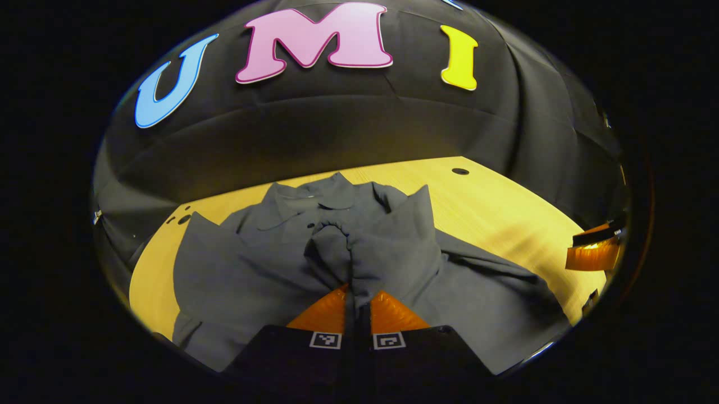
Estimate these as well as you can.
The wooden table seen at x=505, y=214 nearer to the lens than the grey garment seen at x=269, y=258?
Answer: no
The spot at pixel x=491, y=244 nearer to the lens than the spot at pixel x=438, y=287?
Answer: no
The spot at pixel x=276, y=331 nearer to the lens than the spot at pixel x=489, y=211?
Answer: yes
